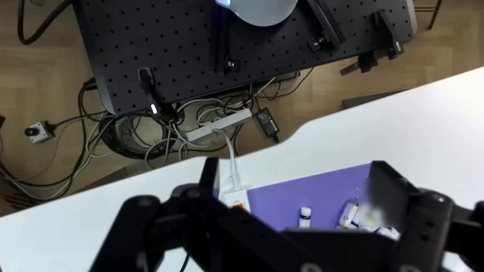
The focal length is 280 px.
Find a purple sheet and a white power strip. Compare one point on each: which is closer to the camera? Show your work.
Purple sheet: pixel (321, 192), depth ≈ 63.8 cm
White power strip: pixel (229, 122), depth ≈ 126.8 cm
Comparison: 63.8 < 126.8
Answer: purple sheet
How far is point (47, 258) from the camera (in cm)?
59.8
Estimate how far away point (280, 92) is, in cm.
134.3
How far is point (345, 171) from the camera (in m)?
0.641
